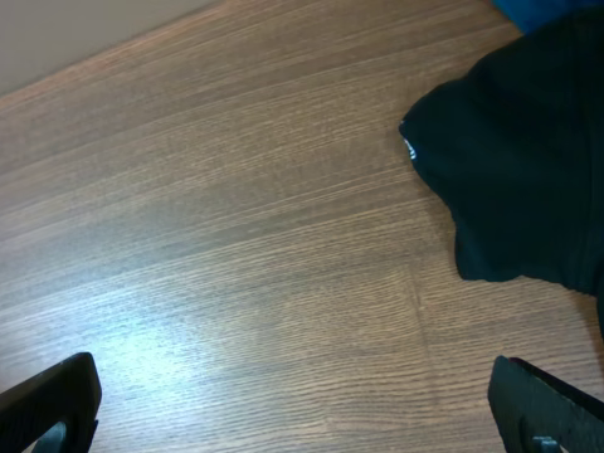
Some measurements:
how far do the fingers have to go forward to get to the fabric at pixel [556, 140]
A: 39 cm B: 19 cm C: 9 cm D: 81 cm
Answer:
B
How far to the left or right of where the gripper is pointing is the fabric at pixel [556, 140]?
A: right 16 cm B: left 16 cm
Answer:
A
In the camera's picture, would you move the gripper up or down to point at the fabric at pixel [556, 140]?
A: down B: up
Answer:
B
